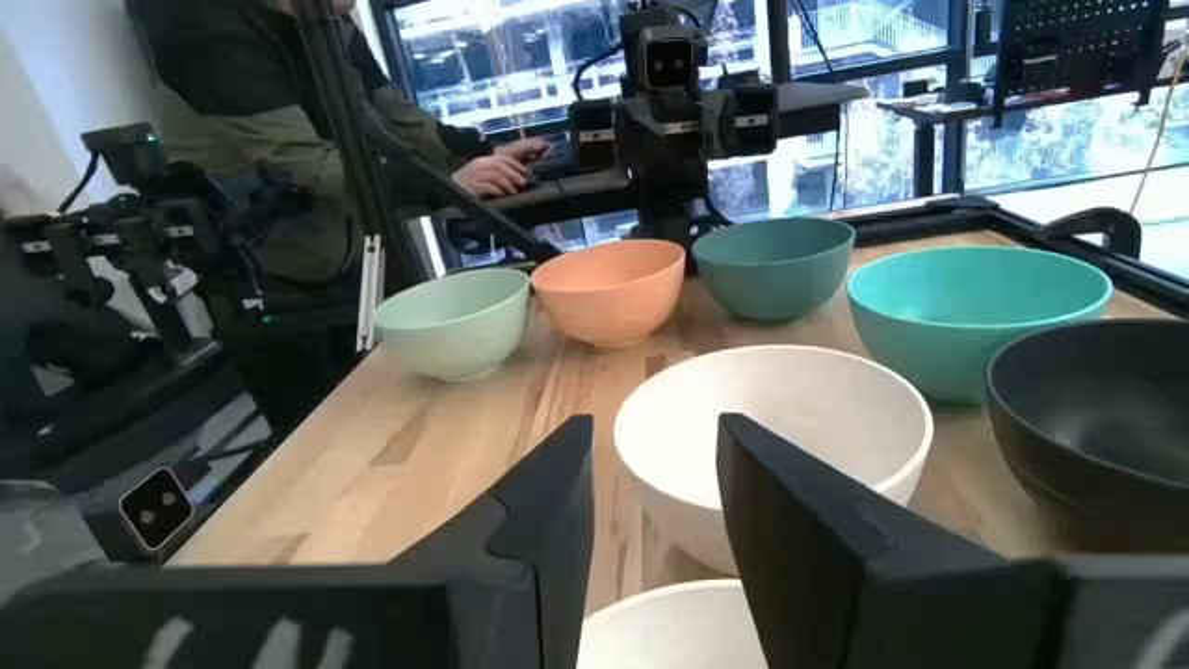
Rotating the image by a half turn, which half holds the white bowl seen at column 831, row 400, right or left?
Left.
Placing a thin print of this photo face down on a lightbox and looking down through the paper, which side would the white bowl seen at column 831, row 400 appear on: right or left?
Left.
